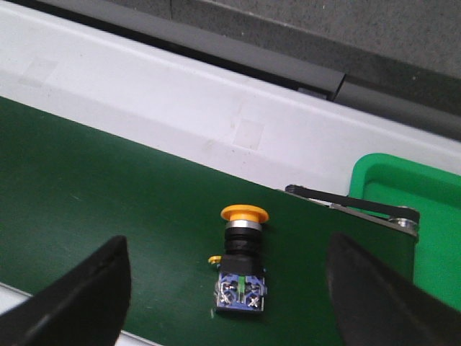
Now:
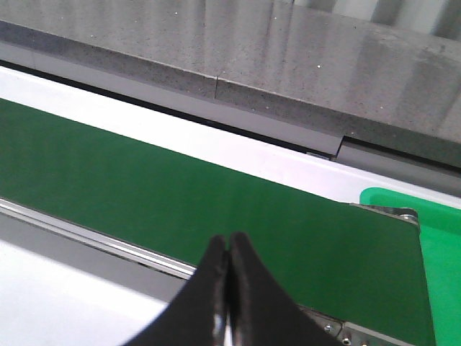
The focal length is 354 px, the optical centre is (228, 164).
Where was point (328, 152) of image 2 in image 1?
[326, 89]
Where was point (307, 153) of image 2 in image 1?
[299, 90]
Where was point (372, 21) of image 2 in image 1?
out of view
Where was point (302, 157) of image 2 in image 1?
[292, 98]
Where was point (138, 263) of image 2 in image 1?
hidden
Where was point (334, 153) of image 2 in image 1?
[333, 90]
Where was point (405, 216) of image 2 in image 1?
[403, 222]
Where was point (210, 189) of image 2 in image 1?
[145, 193]
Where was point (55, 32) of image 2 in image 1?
out of view
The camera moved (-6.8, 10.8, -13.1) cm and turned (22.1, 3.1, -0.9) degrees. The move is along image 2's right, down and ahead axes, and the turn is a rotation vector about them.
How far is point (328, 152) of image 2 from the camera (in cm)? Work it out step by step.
In image 1: (326, 89)
Lens distortion: small
With the camera's turn undone = (326, 89) rotated by (-22.1, -3.1, 0.9) degrees = (305, 229)
Disparity in y = 229 - 152 = 77 px
Pixels from centre = 229 - 164 = 65 px
Depth = (focal length * move down - pixels from centre * move ahead) / disparity = (354 * 10.8 - 65 * (-13.1)) / 77 = (3823.2 - (-851.5)) / 77 = 4674.7 / 77 = 60.7 cm
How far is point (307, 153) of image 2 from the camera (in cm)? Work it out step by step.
In image 1: (299, 90)
Lens distortion: small
With the camera's turn undone = (299, 90) rotated by (-22.1, -3.1, 0.9) degrees = (279, 229)
Disparity in y = 229 - 153 = 76 px
Pixels from centre = 229 - 164 = 65 px
Depth = (focal length * move down - pixels from centre * move ahead) / disparity = (354 * 10.8 - 65 * (-13.1)) / 76 = (3823.2 - (-851.5)) / 76 = 4674.7 / 76 = 61.5 cm
